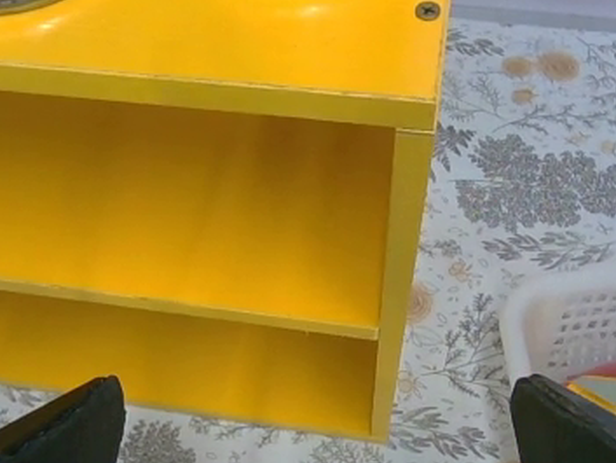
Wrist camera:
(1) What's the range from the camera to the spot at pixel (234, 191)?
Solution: About 38.0 cm from the camera.
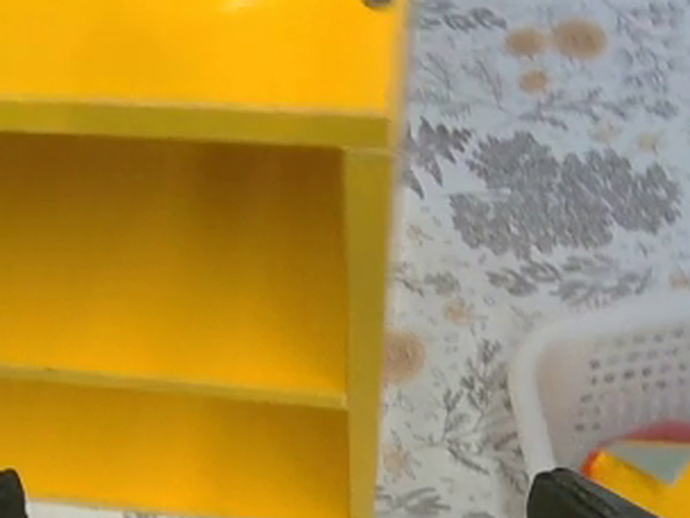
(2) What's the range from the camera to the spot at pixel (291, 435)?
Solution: About 52.1 cm from the camera.
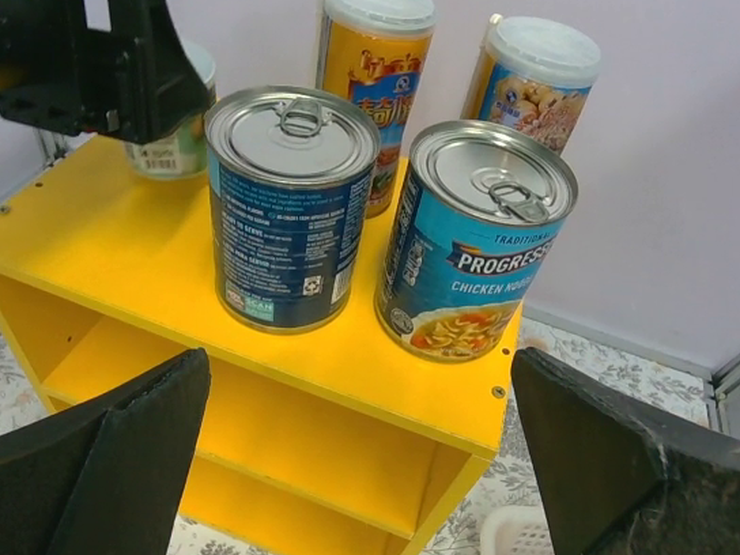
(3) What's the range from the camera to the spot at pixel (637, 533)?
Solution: About 8.1 cm from the camera.
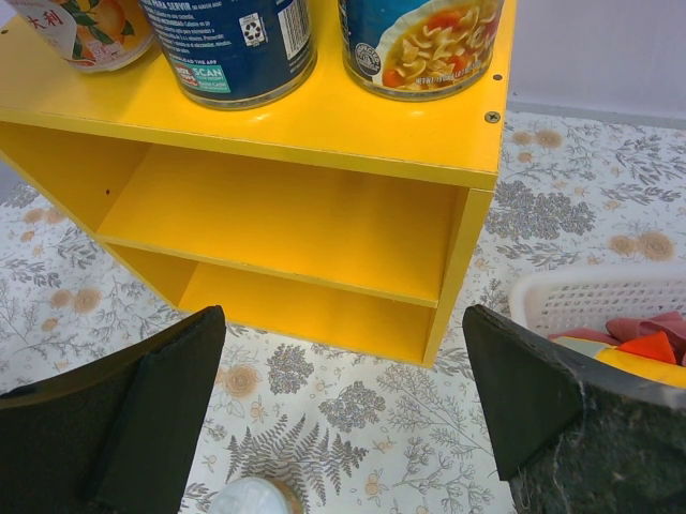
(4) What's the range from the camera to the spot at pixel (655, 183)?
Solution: About 59.8 cm from the camera.
